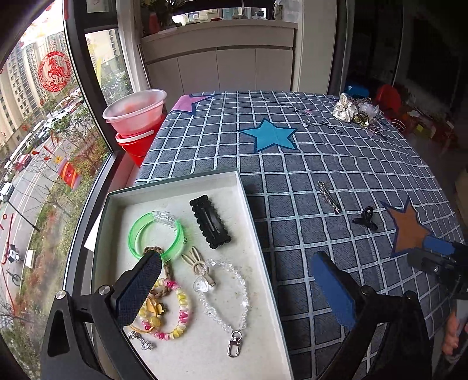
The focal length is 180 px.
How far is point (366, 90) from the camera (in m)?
1.067
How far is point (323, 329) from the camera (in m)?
0.144
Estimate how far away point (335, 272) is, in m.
0.075
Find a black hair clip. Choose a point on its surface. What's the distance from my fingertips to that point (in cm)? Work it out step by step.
Where the fingertips would meet: pixel (235, 246), depth: about 13.1 cm
Black hair clip: pixel (208, 221), depth: about 22.6 cm
Forward = object depth - fingertip depth = 22.6 - 13.1 = 9.5 cm
Right of the fingertips: about -3.4 cm
Down from the fingertips: about -0.8 cm
Straight-line distance = sqrt(forward^2 + right^2 + down^2) = sqrt(9.5^2 + (-3.4)^2 + (-0.8)^2) = 10.1 cm
